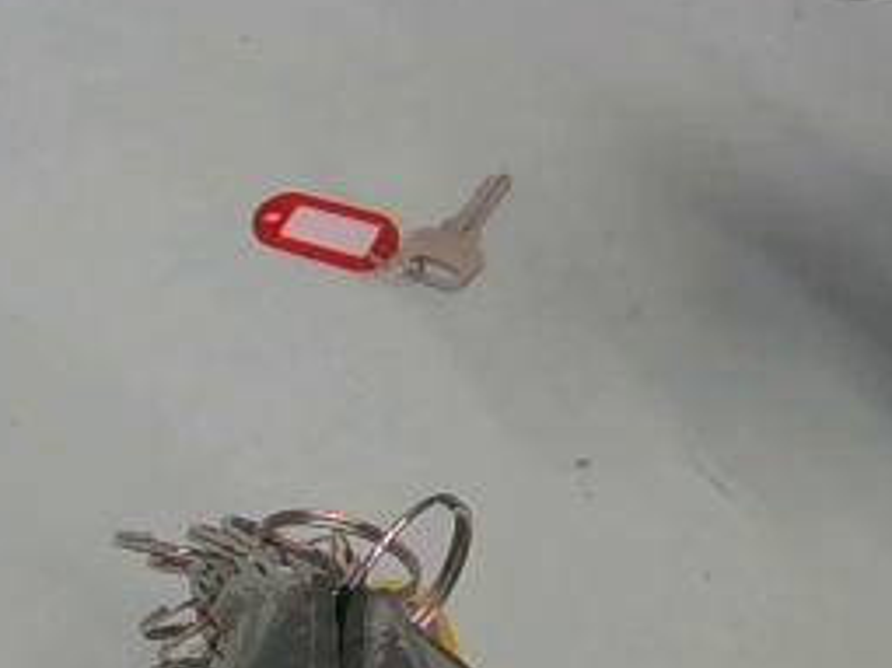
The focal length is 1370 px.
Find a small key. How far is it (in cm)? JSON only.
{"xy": [442, 260], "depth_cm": 42.1}
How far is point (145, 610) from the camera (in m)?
0.355
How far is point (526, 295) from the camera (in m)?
0.412
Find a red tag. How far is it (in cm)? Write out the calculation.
Location: (302, 225)
Edge pixels: (255, 211), (397, 250)
Size in the image = √((397 − 255)² + (250 − 211)²) = 147 px
Real size ≈ 4.9 cm
Distance from the camera = focal length × real size / size in the image = 1370 × 4.9 / 147 = 45.7 cm
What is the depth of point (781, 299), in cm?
40.4
